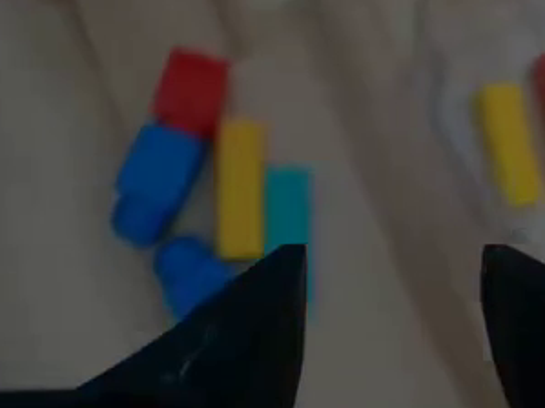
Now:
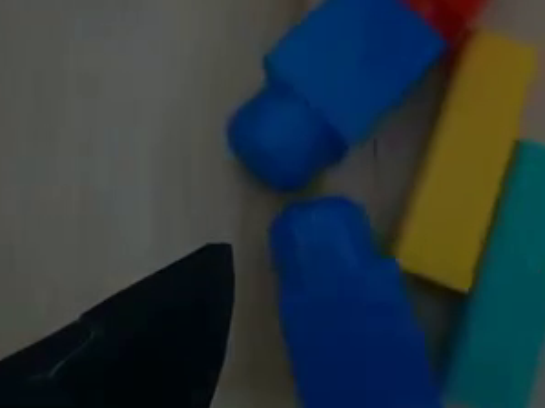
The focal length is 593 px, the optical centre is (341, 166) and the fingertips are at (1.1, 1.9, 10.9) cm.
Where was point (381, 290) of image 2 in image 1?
[213, 273]
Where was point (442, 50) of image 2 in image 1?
[202, 149]
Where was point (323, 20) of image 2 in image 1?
[139, 157]
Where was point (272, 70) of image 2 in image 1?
[121, 190]
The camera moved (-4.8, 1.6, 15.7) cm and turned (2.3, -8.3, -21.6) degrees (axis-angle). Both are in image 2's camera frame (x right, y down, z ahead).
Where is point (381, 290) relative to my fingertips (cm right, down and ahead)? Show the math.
Same point in image 1: (213, 273)
Lens distortion: small
With the camera's turn undone = (213, 273) rotated by (-2.3, 8.3, 21.6) degrees = (264, 256)
Disparity in x = 264 - 381 = -117 px
Pixels from centre = 264 - 341 = -77 px
Depth = (focal length · move right - pixels from centre · move ahead) / disparity = (593 · (-4.8) - (-77) · 15.7) / (-117) = (-2846.4 - (-1208.9)) / (-117) = -1637.5 / (-117) = 14.0 cm
Right of the camera = (x - centre x) · depth / focal length = (381 - 341) · 14.0 / 593 = 0.9 cm
Down from the camera = (y - centre y) · depth / focal length = (290 - 166) · 14.0 / 593 = 2.9 cm
From the fingertips = (right, down, depth) - fingertips = (0.9, 2.9, 14.0) - (1.1, 1.9, 10.9) = (-0.2, 1.0, 3.1) cm
Would the fingertips close on that exact spot? no
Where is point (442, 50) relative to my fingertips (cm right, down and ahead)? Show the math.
Same point in image 1: (202, 149)
Lens distortion: small
With the camera's turn undone = (202, 149) rotated by (-2.3, 8.3, 21.6) degrees = (300, 139)
Disparity in x = 300 - 442 = -142 px
Pixels from centre = 300 - 341 = -41 px
Depth = (focal length · move right - pixels from centre · move ahead) / disparity = (593 · (-4.8) - (-41) · 15.7) / (-142) = (-2846.4 - (-643.7)) / (-142) = -2202.7 / (-142) = 15.5 cm
Right of the camera = (x - centre x) · depth / focal length = (442 - 341) · 15.5 / 593 = 2.6 cm
Down from the camera = (y - centre y) · depth / focal length = (50 - 166) · 15.5 / 593 = -3.0 cm
From the fingertips = (right, down, depth) - fingertips = (2.6, -3.0, 15.5) - (1.1, 1.9, 10.9) = (1.5, -4.9, 4.6) cm
Would the fingertips close on that exact spot? no
